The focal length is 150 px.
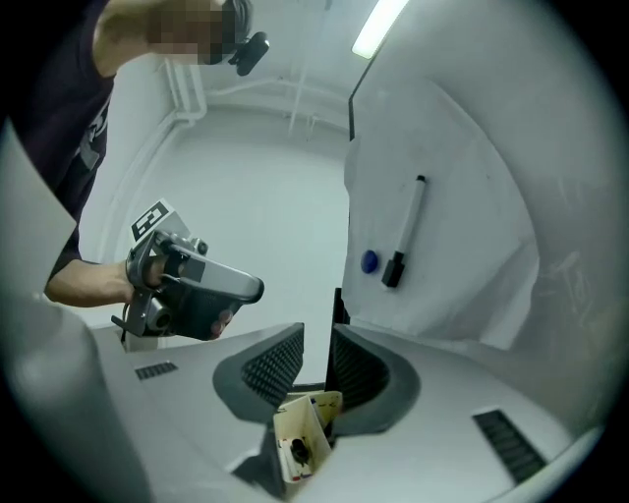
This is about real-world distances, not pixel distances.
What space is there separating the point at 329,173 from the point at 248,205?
1.10 metres

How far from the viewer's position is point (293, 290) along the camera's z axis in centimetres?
140.5

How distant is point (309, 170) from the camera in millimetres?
1722

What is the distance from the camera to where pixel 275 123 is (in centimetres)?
173.8

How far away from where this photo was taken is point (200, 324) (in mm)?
128

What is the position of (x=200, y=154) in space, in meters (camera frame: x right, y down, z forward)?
(-1.417, -1.181, 1.361)

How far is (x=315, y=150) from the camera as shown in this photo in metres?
1.82

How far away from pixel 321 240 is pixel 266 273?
0.67 meters

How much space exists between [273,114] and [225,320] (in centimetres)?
276.3

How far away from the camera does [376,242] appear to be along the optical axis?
175mm

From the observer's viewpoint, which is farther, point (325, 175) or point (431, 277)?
point (325, 175)

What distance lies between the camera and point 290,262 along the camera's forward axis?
1.45 metres

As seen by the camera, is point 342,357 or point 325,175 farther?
point 325,175

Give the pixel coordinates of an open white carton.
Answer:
[297, 436]

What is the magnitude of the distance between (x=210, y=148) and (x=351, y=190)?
7.014 ft

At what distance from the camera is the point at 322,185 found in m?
1.74

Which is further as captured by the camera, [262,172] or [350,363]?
[262,172]

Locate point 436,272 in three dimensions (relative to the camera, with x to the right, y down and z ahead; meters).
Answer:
(0.090, 0.016, 0.092)
